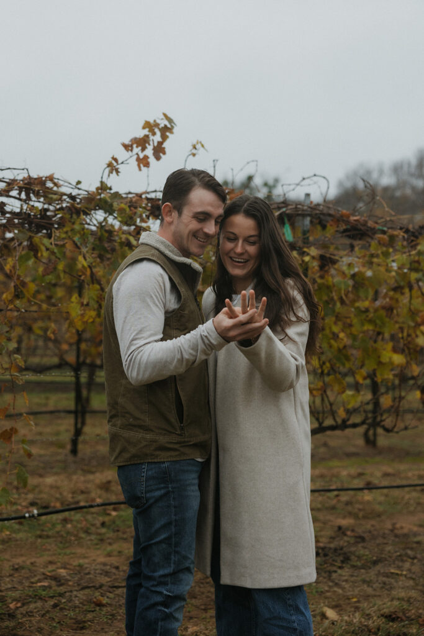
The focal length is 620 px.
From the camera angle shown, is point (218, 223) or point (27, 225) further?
point (27, 225)

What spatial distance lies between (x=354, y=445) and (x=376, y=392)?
5.74 ft

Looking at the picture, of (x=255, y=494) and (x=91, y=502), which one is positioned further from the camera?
(x=91, y=502)

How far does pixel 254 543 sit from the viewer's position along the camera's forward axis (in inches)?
69.0

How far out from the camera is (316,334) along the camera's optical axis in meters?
1.98

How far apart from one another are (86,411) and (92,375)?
0.75 metres

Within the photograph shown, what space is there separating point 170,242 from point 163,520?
2.53ft

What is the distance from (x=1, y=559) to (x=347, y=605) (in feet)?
6.05

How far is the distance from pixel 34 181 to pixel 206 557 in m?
1.83

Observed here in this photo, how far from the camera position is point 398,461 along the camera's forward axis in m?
6.23

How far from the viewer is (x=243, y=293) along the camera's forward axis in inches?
59.6

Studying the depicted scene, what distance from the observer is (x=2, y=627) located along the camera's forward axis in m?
2.49

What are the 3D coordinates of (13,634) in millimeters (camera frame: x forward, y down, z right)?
(2438, 1241, -780)

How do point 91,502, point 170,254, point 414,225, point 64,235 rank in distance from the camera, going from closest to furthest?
point 170,254 → point 64,235 → point 414,225 → point 91,502

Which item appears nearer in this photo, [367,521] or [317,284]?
[317,284]

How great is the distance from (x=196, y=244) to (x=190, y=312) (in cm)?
21

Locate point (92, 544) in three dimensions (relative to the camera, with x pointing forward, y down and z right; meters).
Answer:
(3.70, 1.35, -0.71)

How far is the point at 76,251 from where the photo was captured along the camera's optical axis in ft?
9.65

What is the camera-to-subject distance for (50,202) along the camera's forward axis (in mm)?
2893

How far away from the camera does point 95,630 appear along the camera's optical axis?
253 cm

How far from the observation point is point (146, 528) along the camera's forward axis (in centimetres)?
166

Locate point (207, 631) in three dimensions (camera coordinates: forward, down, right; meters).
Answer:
(2.52, 1.27, -0.02)

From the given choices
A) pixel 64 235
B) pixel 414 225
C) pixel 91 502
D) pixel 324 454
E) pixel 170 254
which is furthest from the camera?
pixel 324 454
